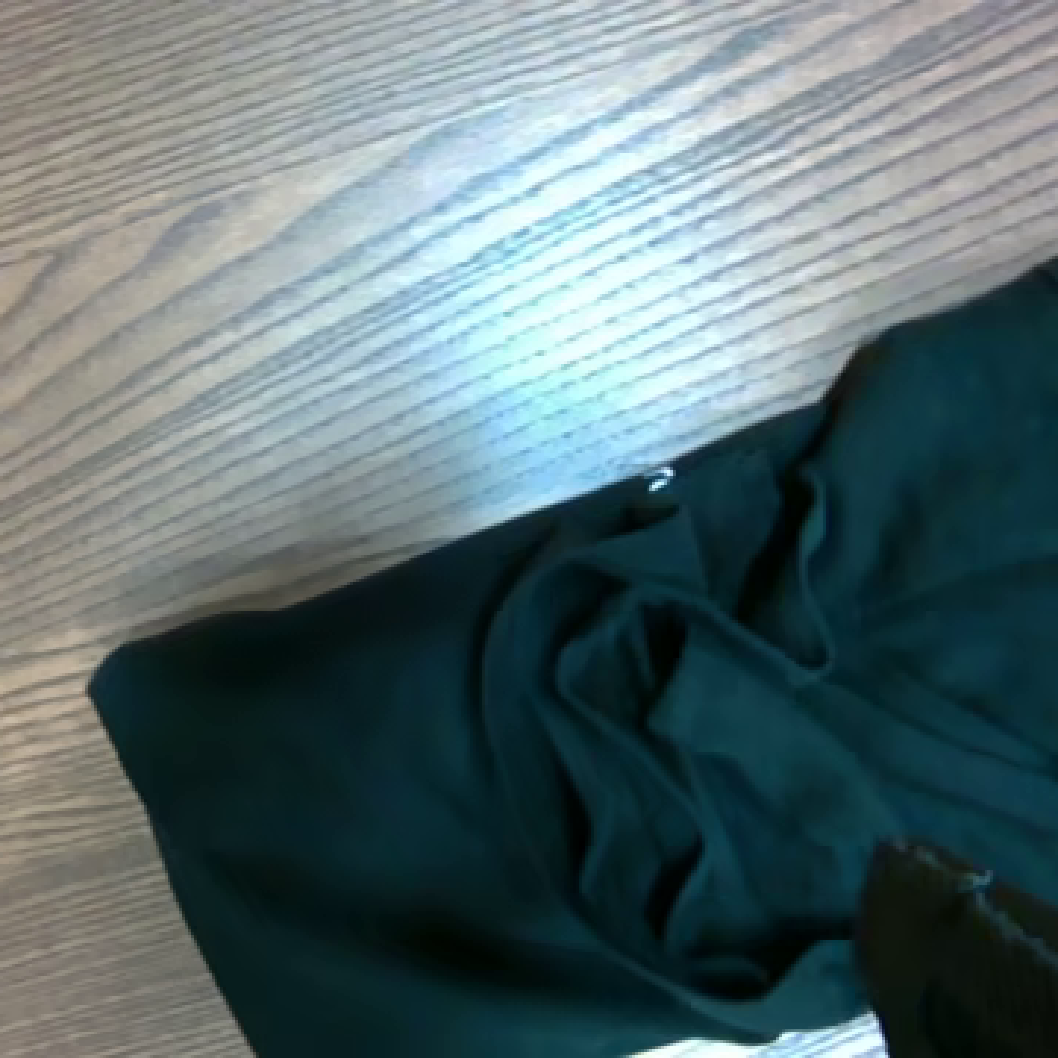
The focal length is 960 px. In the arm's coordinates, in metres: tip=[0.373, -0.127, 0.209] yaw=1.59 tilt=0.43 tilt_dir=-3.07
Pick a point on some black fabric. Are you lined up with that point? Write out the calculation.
Black fabric: at (530, 777)
Where the gripper would land: (423, 627)
Offset right in the picture ≈ 0.030 m
Offset up in the picture ≈ -0.039 m
Picture right, in the arm's axes = (cos(yaw), sin(yaw)) = (cos(1.59), sin(1.59)) = (-0.019, 1.000)
Picture up, in the arm's axes = (-sin(yaw), cos(yaw)) = (-1.000, -0.019)
Move = offset right × picture right + offset up × picture up = 0.030 × (-0.019, 1.000) + (-0.039) × (-1.000, -0.019) = (0.038, 0.031) m
Target = tip + move = (0.373, -0.127) + (0.038, 0.031) = (0.411, -0.096) m
Length of the move = √(0.038² + 0.031²) = 0.049 m
Lined up (within 0.02 m)? 0.049 ≥ 0.02, so no
